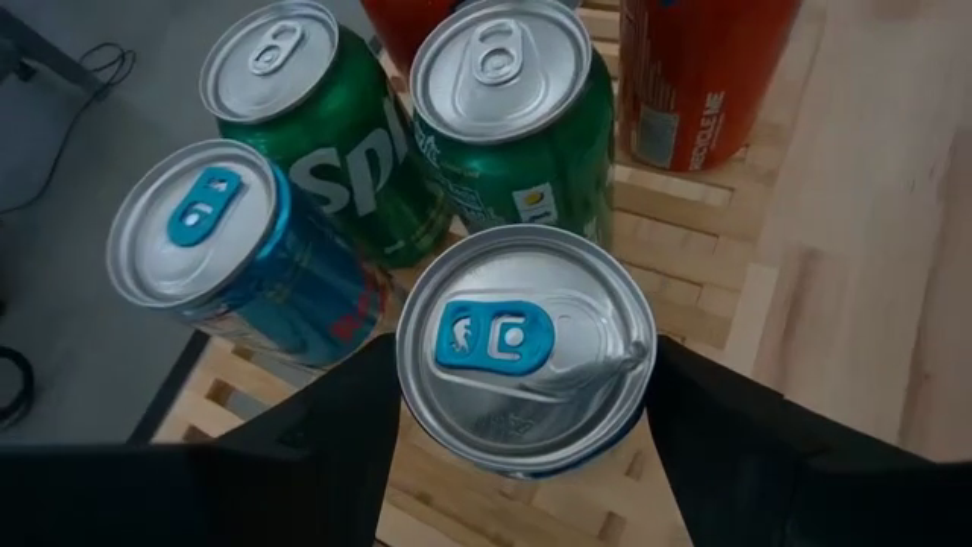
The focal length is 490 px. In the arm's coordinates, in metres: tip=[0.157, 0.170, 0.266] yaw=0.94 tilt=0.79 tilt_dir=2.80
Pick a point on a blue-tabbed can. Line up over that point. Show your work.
Blue-tabbed can: pixel (524, 347)
Going straight down, the gripper lands at: (534, 364)
Gap right in the picture ≈ 0.002 m
Gap up in the picture ≈ -0.001 m
Picture right, in the arm's axes = (cos(yaw), sin(yaw)) = (cos(0.94), sin(0.94)) = (0.590, 0.808)
Picture up, in the arm's axes = (-sin(yaw), cos(yaw)) = (-0.808, 0.590)
Move = gap right * picture right + gap up * picture up = 0.002 * (0.590, 0.808) + (-0.001) * (-0.808, 0.590) = (0.002, 0.001) m
Goal = tip + move = (0.157, 0.170) + (0.002, 0.001) = (0.159, 0.171) m
Length of the move = sqrt(0.002^2 + 0.001^2) = 0.002 m
Lined up to begin with (within 0.02 m)? 0.002 < 0.02, so yes
